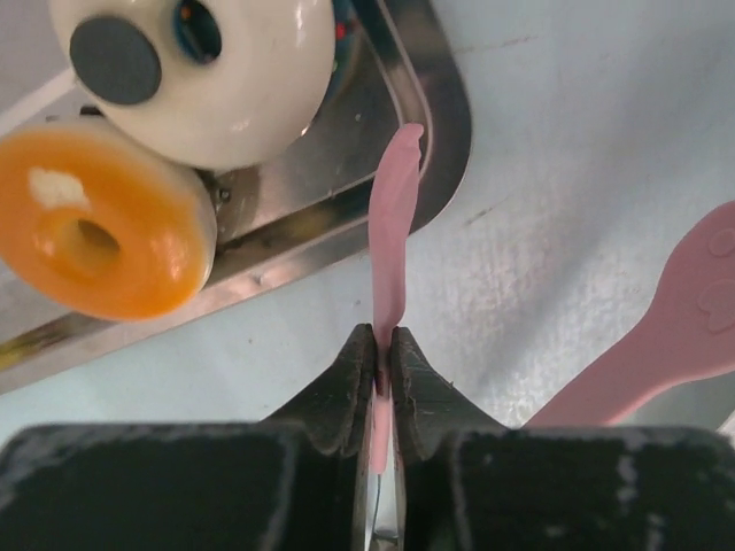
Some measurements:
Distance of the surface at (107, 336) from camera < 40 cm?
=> Yes.
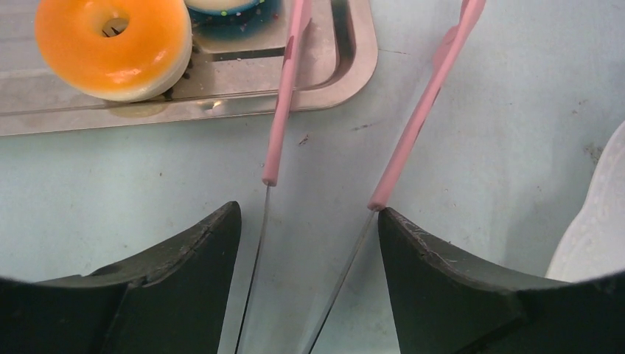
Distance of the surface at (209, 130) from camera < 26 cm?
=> Yes.
